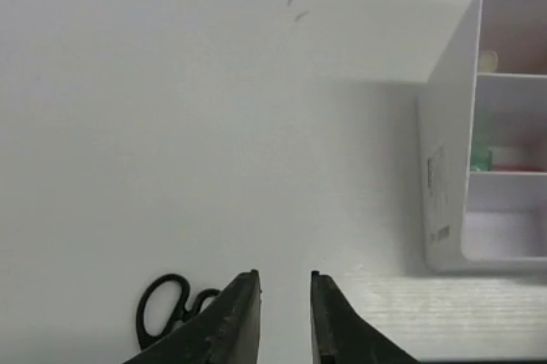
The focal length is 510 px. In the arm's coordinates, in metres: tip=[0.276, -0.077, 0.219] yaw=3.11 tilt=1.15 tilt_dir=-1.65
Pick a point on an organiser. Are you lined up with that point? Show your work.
Organiser: at (538, 121)
Where the gripper would land if lowered vertically: (267, 331)
Error right in the picture ≈ 0.179 m
Error up in the picture ≈ 0.134 m
Picture right, in the arm's axes = (cos(yaw), sin(yaw)) = (cos(3.11), sin(3.11)) = (-1.000, 0.032)
Picture up, in the arm's axes = (-sin(yaw), cos(yaw)) = (-0.032, -1.000)
Move = error right × picture right + error up × picture up = 0.179 × (-1.000, 0.032) + 0.134 × (-0.032, -1.000) = (-0.183, -0.128) m
Goal = tip + move = (0.276, -0.077) + (-0.183, -0.128) = (0.093, -0.205) m
Length of the move = √((-0.183)² + (-0.128)²) = 0.223 m
Lined up (within 0.02 m)? 0.223 ≥ 0.02, so no
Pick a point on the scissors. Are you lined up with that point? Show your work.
Scissors: at (165, 304)
Where the gripper would land if lowered vertically: (267, 331)
Error right in the picture ≈ -0.070 m
Error up in the picture ≈ 0.018 m
Picture right, in the arm's axes = (cos(yaw), sin(yaw)) = (cos(3.11), sin(3.11)) = (-1.000, 0.032)
Picture up, in the arm's axes = (-sin(yaw), cos(yaw)) = (-0.032, -1.000)
Move = error right × picture right + error up × picture up = -0.070 × (-1.000, 0.032) + 0.018 × (-0.032, -1.000) = (0.069, -0.020) m
Goal = tip + move = (0.276, -0.077) + (0.069, -0.020) = (0.345, -0.097) m
Length of the move = √(0.069² + (-0.020)²) = 0.072 m
Lined up (within 0.02 m)? 0.072 ≥ 0.02, so no
